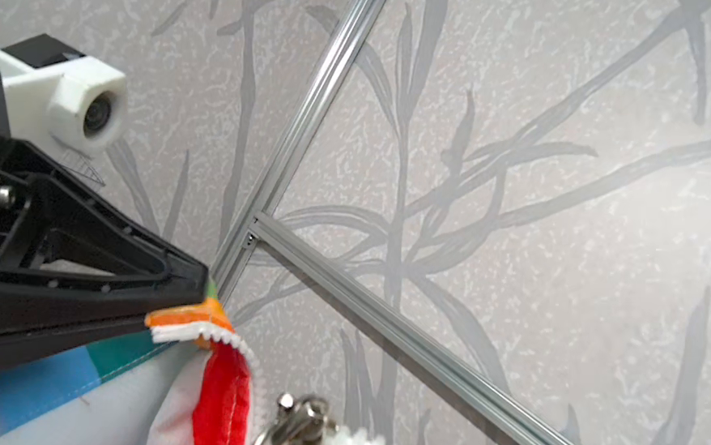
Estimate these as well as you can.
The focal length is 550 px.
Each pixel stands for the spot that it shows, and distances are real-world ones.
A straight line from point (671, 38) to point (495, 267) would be 30.4 cm long.
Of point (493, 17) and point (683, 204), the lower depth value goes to point (683, 204).
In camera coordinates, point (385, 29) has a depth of 84.4 cm.
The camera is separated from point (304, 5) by 79.0 cm.
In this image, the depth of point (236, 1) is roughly 71.6 cm.
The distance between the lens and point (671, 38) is 62.0 cm.
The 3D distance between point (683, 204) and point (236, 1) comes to 57.1 cm.
